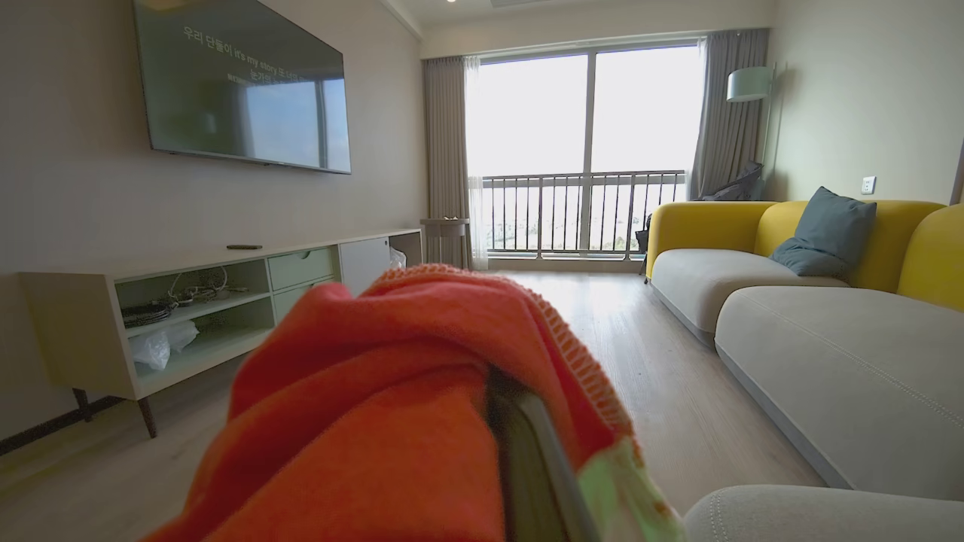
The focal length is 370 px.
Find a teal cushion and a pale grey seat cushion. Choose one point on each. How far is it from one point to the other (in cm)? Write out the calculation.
Teal cushion: pixel (822, 253), depth ≈ 149.0 cm
Pale grey seat cushion: pixel (841, 354), depth ≈ 78.7 cm
Gap in the image plane ≈ 66.2 cm
Depth gap = 149.0 - 78.7 = 70.3 cm
Distance = √(gap in the image plane² + depth gap²) = √(66.2² + 70.3²) = 96.6 cm
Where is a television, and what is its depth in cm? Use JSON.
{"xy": [242, 76], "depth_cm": 162.4}
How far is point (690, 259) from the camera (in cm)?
204.7
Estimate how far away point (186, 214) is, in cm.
147.7
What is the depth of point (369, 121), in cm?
274.8
